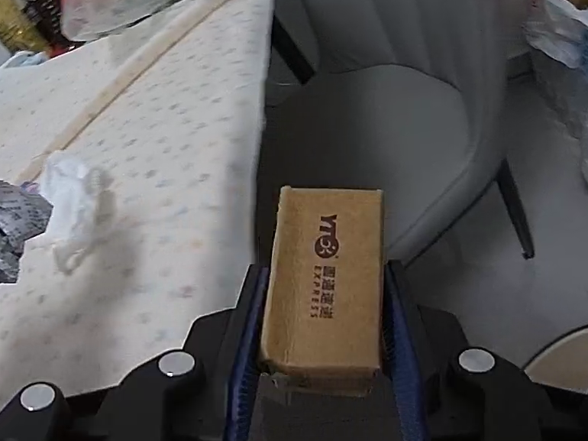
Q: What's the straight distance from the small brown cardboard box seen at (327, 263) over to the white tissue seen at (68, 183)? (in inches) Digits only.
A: 10.9
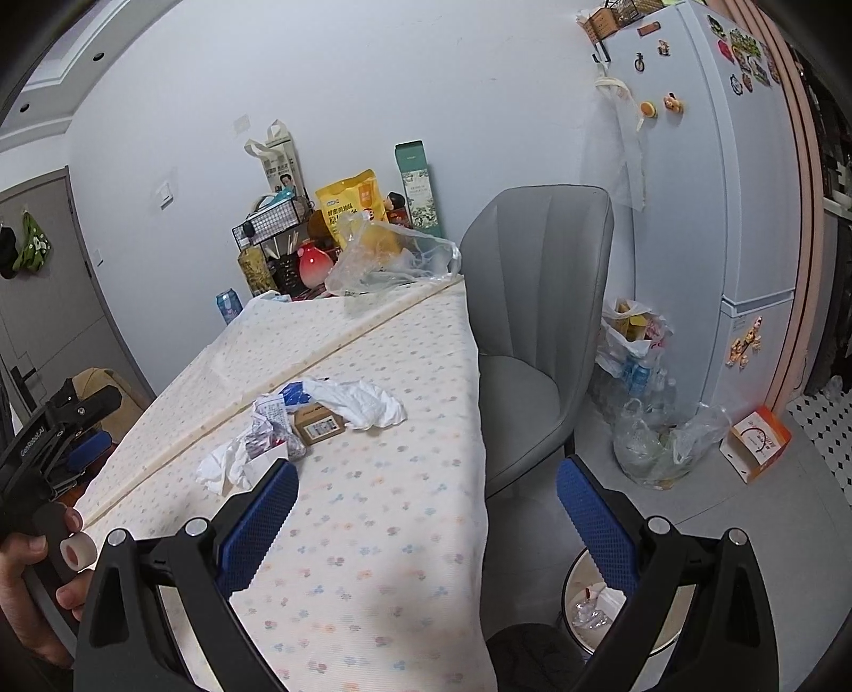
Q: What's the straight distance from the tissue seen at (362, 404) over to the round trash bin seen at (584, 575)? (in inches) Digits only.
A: 21.0
